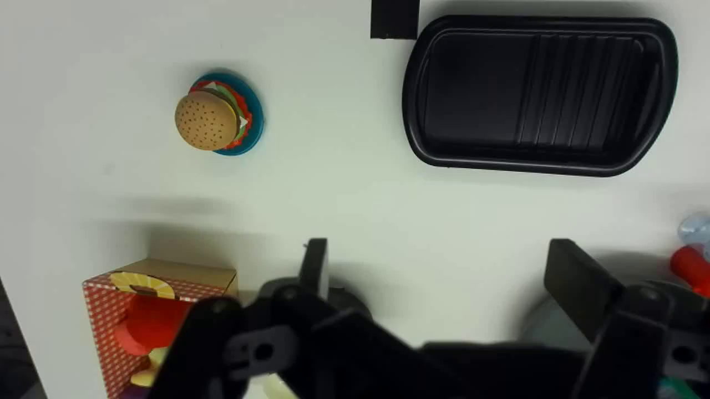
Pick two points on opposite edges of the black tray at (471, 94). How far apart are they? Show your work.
True span ≈ 26.2 cm
Edge pixels: (401, 93), (674, 98)
Apparent span = √((674 − 401)² + (98 − 93)²) = 273 px
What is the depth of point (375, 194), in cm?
51.1
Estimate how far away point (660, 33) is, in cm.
37.9
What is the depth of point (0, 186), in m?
0.601
